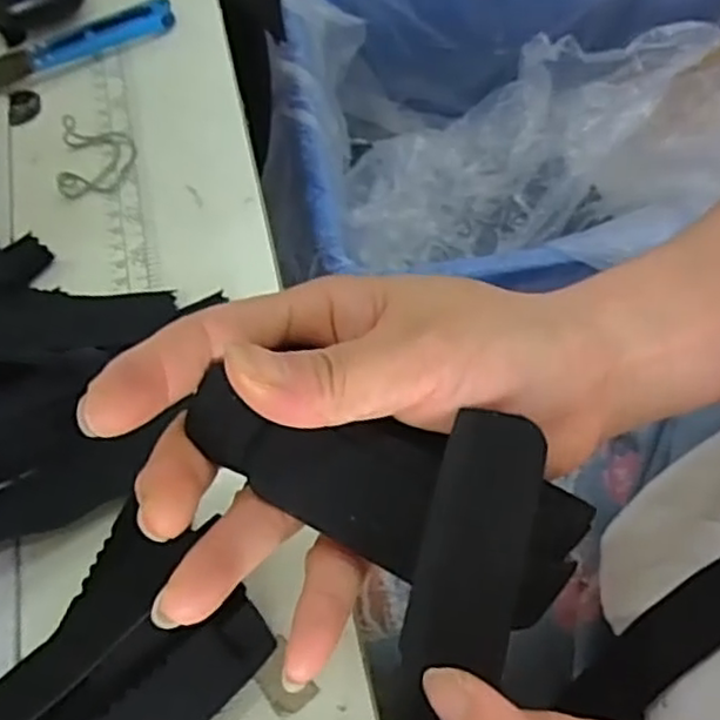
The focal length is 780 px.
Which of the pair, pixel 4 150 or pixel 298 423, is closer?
pixel 298 423

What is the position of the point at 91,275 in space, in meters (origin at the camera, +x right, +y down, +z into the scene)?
(-0.117, -0.036, 0.344)

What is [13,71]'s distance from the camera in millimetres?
409

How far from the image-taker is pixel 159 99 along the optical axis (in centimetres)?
39.8

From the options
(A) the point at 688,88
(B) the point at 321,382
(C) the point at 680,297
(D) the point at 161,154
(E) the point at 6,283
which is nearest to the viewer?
(B) the point at 321,382

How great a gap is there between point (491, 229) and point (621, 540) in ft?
1.066

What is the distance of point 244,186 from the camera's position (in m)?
0.366

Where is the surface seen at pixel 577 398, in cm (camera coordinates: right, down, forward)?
(6.3, 1.1, 22.2)

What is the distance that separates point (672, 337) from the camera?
245 mm

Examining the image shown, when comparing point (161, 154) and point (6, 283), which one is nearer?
point (6, 283)

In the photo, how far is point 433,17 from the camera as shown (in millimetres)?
788

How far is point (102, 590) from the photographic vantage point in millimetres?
260

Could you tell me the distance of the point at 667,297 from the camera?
0.250 metres

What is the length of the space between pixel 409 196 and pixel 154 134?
10.40 inches

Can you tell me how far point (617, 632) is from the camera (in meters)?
0.362

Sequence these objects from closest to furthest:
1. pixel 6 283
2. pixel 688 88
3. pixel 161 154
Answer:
1. pixel 6 283
2. pixel 161 154
3. pixel 688 88

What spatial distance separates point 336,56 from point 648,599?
0.607 metres

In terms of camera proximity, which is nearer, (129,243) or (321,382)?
(321,382)

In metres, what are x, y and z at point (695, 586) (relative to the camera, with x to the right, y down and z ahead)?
(0.149, 0.101, 0.334)

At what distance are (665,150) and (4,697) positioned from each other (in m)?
0.584

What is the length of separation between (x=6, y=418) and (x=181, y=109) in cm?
18.4

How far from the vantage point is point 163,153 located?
1.250 feet

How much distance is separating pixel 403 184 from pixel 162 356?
44.3 cm
